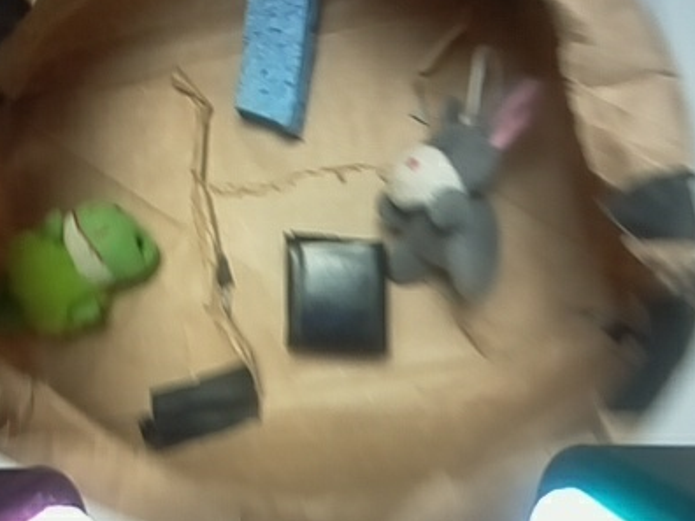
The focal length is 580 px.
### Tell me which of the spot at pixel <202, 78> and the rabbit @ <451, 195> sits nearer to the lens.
rabbit @ <451, 195>

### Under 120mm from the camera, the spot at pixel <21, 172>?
no

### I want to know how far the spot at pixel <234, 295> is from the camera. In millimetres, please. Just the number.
257

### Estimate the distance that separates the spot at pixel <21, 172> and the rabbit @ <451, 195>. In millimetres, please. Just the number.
195

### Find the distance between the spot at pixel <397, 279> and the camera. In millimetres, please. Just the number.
253

